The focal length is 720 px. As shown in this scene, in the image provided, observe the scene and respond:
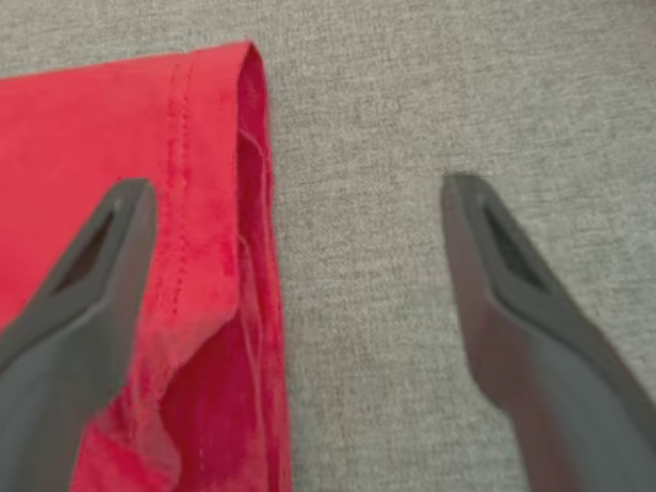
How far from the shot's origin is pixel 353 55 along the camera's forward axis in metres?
0.19

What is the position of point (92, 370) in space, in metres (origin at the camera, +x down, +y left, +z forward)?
(0.014, 0.027, 0.083)

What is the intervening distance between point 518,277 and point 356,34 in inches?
4.66

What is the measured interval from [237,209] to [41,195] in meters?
0.05

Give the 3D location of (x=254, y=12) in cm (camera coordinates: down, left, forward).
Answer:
(-6.6, 2.1, 19.6)

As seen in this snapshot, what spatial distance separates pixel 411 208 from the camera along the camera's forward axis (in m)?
0.17

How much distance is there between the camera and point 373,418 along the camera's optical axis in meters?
0.15

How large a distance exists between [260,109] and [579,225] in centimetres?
8.0

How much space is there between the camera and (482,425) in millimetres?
153

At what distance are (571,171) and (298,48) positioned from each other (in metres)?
0.08

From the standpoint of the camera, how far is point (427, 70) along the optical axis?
0.18 metres

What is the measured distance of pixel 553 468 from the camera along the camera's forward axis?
7.5cm

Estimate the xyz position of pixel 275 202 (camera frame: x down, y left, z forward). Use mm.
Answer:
(-11, 13, 173)

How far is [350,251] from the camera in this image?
0.548 ft

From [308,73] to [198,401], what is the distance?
89 mm

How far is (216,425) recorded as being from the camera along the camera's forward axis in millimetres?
143

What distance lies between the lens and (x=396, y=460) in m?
0.15
